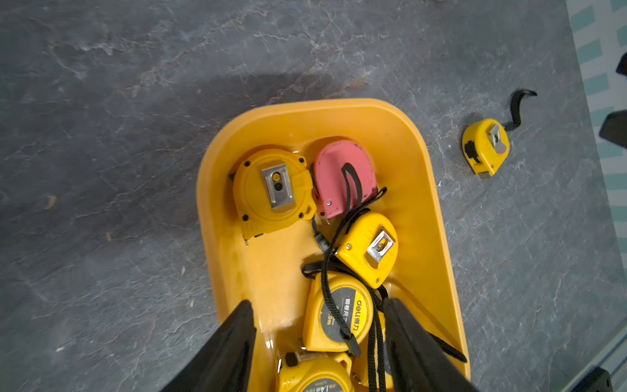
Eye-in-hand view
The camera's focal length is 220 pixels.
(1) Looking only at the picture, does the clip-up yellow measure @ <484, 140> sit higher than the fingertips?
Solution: Yes.
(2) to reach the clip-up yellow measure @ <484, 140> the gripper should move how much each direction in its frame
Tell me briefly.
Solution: The clip-up yellow measure @ <484, 140> is 198 mm right, 21 mm up and 192 mm forward.
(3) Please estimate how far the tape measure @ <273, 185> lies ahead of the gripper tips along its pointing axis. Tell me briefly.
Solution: 83 mm or so.
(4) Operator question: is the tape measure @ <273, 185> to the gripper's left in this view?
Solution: yes
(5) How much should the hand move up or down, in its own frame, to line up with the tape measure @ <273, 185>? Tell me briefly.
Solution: Just 18 mm up.
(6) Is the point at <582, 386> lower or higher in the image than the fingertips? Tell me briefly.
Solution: The point at <582, 386> is lower in the image.
